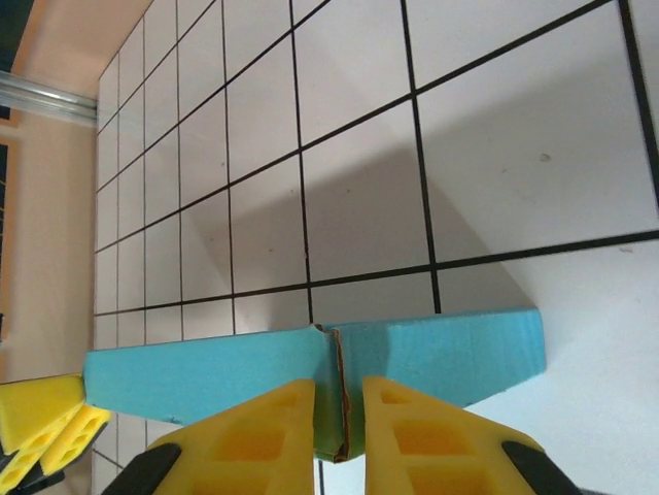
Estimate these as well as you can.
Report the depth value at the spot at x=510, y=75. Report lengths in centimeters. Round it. 19 cm
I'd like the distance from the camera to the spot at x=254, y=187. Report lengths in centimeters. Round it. 34 cm
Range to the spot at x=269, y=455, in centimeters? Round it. 7 cm
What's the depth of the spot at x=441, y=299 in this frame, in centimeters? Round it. 21 cm
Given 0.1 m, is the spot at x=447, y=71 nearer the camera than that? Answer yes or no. no
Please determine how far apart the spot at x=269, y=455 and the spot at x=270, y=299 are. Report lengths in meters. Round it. 0.25 m
